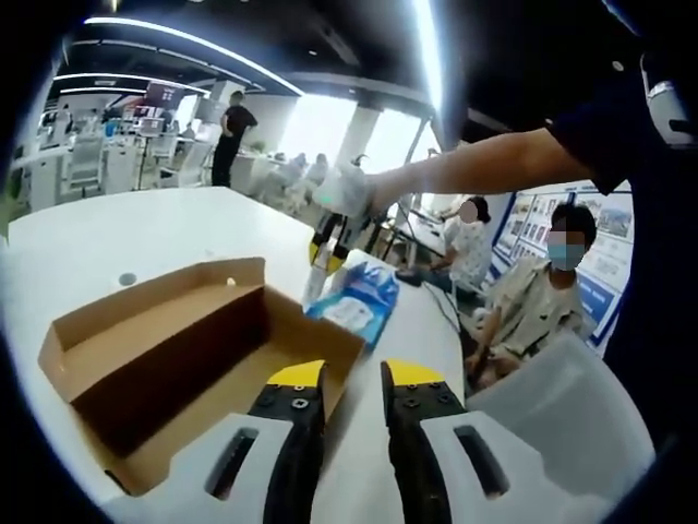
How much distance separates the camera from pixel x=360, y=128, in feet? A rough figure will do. 14 ft
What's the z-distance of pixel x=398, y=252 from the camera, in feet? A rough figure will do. 9 ft
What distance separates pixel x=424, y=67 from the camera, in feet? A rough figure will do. 8 ft
